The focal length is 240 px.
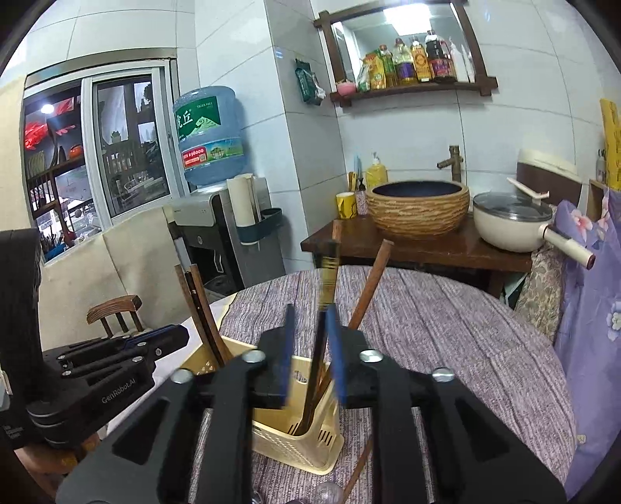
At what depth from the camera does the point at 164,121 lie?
82.4cm

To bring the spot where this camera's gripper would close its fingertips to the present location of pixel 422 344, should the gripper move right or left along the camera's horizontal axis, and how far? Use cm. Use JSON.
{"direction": "right", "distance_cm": 18.3}

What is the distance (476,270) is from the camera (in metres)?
0.588

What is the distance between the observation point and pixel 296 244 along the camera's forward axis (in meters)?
0.990

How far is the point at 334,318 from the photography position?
0.335ft

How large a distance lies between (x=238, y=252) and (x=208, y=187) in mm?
284

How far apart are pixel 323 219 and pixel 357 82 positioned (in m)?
0.640

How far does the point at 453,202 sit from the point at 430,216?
9.1cm

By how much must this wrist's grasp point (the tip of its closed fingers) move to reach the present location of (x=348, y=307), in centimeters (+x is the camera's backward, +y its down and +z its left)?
(-34.7, 8.0, -7.5)

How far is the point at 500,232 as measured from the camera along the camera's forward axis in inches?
19.40

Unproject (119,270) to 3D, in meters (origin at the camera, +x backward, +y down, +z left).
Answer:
(-0.723, 0.080, 0.763)

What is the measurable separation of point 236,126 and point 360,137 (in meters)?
0.576

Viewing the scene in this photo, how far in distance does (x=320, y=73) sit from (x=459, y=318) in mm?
1123

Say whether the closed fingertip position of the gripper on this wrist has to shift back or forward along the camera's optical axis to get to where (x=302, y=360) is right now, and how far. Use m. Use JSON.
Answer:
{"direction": "forward", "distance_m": 0.055}

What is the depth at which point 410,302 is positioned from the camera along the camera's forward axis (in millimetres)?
448

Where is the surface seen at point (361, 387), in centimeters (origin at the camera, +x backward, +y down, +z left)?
(-6.5, 4.3, -1.6)

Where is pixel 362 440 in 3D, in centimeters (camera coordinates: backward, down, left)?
(-21.6, 23.1, -6.2)

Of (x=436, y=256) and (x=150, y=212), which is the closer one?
(x=436, y=256)

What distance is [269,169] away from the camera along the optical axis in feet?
2.947

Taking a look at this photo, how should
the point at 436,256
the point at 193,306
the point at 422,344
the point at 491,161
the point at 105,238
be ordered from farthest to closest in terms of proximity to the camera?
the point at 491,161 > the point at 105,238 > the point at 436,256 > the point at 422,344 > the point at 193,306

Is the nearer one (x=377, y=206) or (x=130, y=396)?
(x=130, y=396)

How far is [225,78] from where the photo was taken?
31.73 inches

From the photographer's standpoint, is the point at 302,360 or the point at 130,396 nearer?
the point at 130,396

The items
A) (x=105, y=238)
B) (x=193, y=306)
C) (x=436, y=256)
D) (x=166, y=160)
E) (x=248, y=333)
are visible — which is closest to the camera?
(x=193, y=306)

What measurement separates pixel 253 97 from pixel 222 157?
0.285m

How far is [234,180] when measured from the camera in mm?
715

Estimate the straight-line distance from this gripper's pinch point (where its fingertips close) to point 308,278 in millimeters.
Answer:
487
